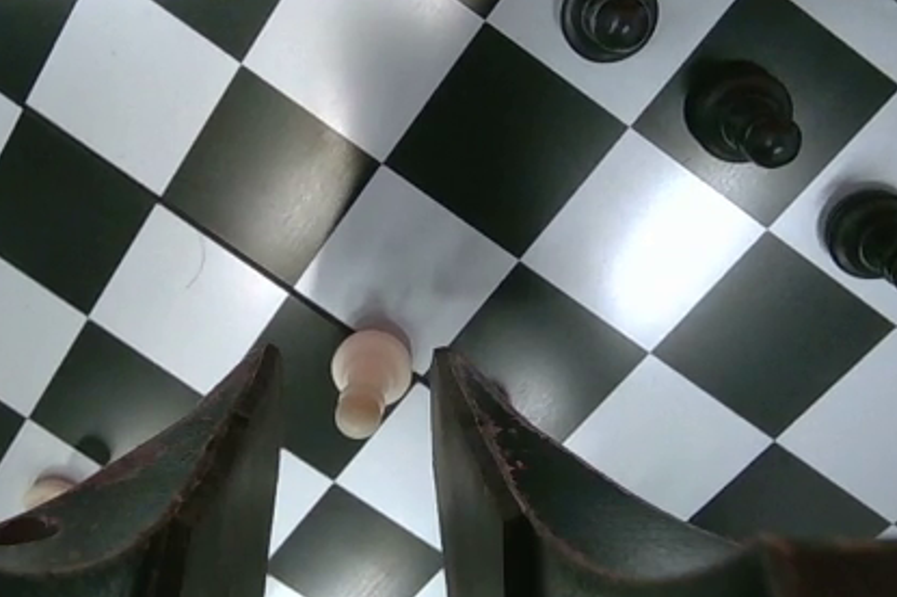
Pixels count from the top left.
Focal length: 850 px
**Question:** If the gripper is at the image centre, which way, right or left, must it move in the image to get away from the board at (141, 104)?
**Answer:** Right

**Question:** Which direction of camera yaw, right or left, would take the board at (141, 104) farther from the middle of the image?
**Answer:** Right

